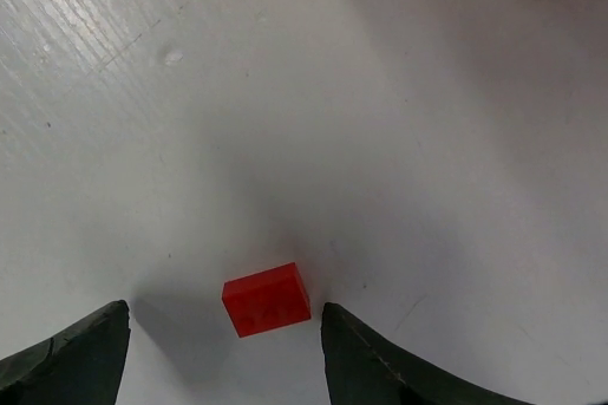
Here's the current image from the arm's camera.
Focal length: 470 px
Does the red lego have a width larger than 5 cm? Yes or no? no
Depth reading at the red lego? I need it in cm. Leave out the unit. 14.3
